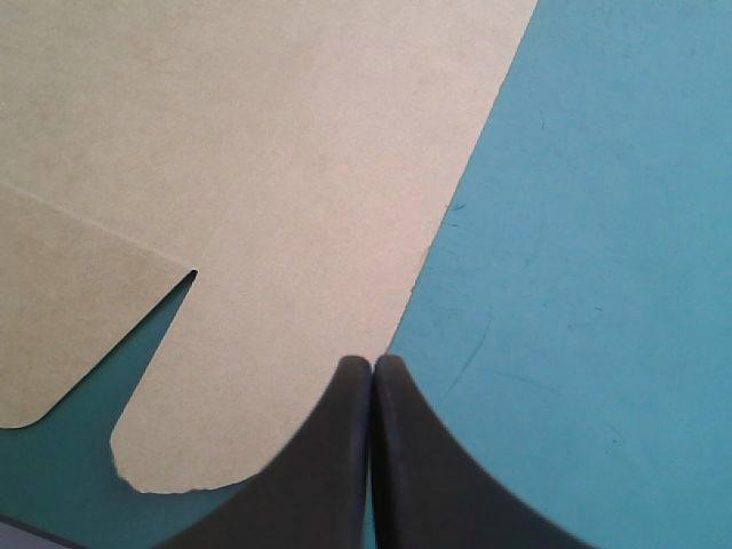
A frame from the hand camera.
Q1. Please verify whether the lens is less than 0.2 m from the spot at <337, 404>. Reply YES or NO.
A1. YES

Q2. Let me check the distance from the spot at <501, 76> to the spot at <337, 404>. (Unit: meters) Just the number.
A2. 0.276

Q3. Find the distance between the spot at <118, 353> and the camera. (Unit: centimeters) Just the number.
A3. 26.1

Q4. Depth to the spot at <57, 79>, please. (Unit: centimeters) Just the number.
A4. 29.7

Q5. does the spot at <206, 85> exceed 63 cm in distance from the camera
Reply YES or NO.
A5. NO

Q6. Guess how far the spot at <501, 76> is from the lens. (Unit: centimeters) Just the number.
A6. 32.7

